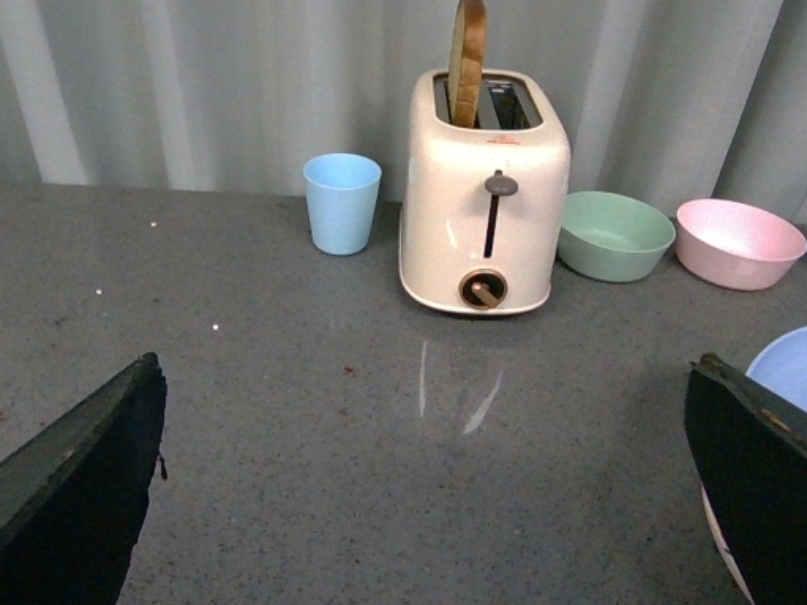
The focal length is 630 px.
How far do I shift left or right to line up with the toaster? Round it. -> right by 8 cm
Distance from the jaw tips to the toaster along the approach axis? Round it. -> 36 cm
